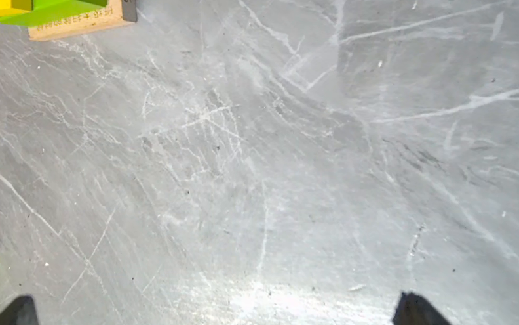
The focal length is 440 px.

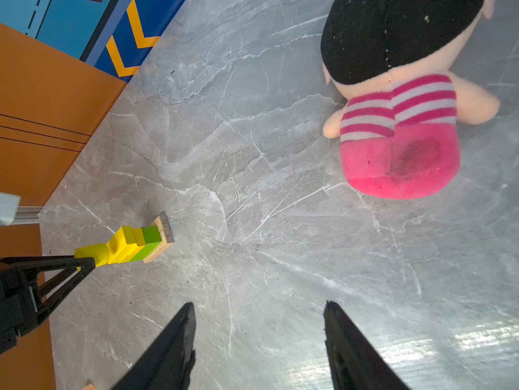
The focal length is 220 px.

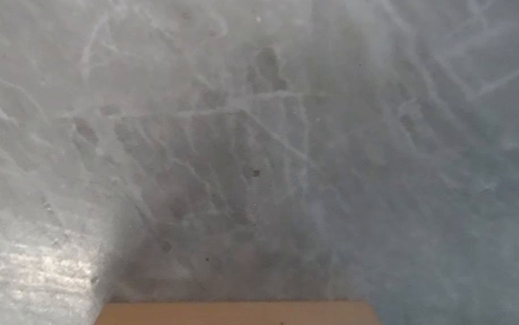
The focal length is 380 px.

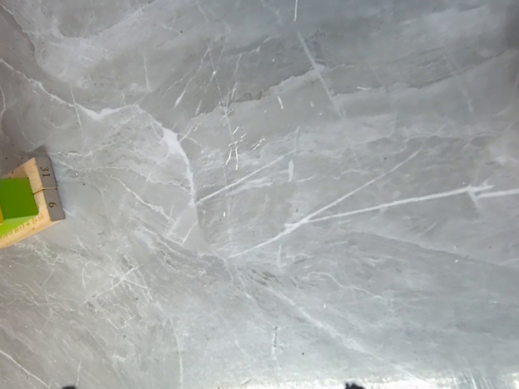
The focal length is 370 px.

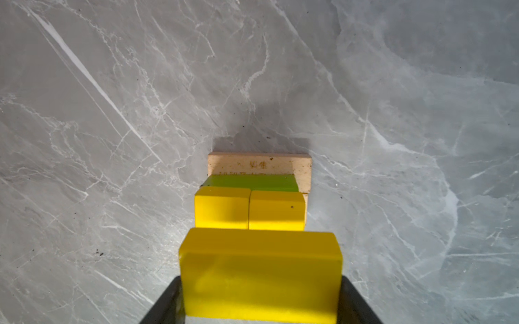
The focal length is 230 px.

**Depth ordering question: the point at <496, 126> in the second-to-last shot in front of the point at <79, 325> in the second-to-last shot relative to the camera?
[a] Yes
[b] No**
[a]

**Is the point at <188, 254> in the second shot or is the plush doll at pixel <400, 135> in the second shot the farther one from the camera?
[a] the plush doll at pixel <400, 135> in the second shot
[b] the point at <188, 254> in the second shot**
[b]

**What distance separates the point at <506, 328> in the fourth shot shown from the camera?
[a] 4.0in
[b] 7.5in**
[b]

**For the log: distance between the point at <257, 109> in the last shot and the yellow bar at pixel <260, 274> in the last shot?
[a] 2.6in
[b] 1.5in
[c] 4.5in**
[c]

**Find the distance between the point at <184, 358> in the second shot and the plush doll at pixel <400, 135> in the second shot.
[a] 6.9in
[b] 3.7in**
[a]

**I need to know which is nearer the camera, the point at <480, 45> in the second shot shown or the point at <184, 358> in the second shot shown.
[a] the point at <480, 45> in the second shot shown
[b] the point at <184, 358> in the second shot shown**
[b]

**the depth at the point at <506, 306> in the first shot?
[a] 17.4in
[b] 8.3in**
[b]

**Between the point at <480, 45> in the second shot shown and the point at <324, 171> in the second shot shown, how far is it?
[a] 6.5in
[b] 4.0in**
[a]

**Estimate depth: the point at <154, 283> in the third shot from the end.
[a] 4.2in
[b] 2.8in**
[a]

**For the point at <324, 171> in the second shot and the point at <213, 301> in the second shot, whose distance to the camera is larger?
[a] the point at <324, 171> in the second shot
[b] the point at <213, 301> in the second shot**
[b]

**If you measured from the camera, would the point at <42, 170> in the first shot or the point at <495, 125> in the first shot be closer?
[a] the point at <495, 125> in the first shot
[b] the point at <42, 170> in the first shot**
[a]

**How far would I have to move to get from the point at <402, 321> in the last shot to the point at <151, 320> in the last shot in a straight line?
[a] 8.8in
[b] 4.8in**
[a]

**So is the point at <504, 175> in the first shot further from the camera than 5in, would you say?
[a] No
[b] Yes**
[b]

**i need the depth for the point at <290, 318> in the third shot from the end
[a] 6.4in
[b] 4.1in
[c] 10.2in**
[b]

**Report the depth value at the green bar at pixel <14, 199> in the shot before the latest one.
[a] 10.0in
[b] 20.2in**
[a]

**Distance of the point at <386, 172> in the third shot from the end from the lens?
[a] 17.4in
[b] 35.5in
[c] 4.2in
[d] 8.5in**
[c]

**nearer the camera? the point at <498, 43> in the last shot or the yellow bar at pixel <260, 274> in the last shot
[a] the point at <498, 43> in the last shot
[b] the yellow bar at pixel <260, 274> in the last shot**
[b]

